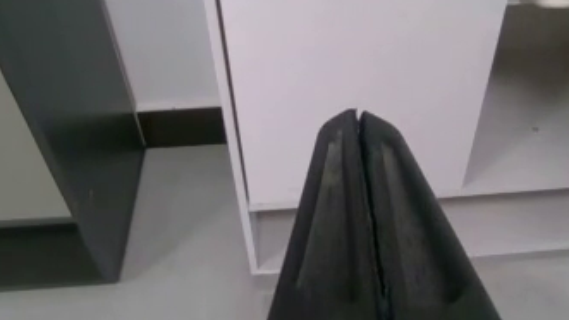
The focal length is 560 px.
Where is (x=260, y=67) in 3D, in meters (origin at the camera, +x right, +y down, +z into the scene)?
(-0.024, -0.091, 0.568)

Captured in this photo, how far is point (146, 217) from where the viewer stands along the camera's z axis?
94.4 centimetres

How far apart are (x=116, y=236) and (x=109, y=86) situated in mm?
223

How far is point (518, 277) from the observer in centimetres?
82.7

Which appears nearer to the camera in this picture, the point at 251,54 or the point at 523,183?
the point at 251,54

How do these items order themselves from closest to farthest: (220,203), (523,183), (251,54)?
1. (251,54)
2. (523,183)
3. (220,203)

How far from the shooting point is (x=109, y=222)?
83.5cm

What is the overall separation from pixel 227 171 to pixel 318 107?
16.83 inches

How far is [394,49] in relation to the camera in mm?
566

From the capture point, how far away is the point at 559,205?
86.8 cm

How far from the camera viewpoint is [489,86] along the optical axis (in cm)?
87.2

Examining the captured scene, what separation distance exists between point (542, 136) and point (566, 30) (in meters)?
0.235

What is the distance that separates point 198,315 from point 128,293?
11.5 centimetres

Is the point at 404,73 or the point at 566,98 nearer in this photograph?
the point at 404,73

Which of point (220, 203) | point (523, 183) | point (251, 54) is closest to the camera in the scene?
point (251, 54)

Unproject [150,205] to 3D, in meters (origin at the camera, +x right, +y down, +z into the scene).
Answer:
(-0.222, 0.076, 0.958)

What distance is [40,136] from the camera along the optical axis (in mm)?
638

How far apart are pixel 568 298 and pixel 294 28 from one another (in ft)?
1.897

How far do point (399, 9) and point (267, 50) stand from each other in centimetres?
13.2

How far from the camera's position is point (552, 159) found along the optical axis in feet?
2.548

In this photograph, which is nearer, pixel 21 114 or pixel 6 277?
pixel 21 114

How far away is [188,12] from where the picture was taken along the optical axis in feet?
2.856

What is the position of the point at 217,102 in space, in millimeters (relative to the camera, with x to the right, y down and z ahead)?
(-116, -100, 998)
